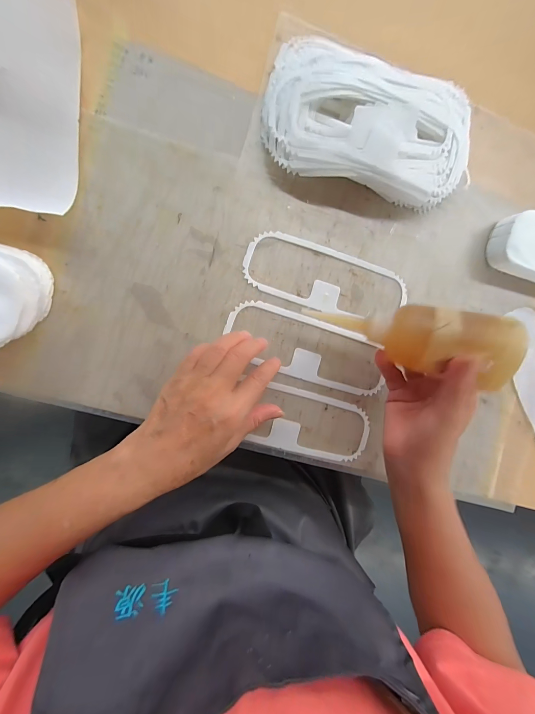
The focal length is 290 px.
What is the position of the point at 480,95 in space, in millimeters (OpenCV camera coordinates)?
(261, -321, 353)

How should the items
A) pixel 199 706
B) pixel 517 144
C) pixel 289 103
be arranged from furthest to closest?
1. pixel 517 144
2. pixel 289 103
3. pixel 199 706

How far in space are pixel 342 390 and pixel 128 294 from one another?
0.840 feet

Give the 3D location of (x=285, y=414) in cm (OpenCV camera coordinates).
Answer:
(2.1, 6.5, 32.5)

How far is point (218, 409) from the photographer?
0.23 m

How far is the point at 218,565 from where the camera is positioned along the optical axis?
22.0 cm

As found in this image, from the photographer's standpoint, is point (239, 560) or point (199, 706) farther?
point (239, 560)

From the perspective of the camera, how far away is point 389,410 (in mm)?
313

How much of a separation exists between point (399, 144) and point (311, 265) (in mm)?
139

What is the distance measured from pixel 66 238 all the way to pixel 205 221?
138 millimetres

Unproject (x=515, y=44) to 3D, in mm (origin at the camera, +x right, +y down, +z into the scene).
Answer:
(304, -383, 352)

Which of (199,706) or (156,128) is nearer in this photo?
(199,706)

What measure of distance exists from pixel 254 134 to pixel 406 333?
10.28 inches

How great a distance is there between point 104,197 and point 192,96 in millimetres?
138

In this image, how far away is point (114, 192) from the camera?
289 mm

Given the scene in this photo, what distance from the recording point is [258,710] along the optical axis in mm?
153

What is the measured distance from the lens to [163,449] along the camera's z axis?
226mm

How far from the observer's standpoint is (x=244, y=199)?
308mm

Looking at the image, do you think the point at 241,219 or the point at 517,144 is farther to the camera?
the point at 517,144

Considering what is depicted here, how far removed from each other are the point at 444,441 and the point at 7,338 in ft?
1.28

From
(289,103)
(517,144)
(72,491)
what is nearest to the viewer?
(72,491)

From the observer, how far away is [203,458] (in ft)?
0.77

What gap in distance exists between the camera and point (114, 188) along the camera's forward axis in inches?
11.37
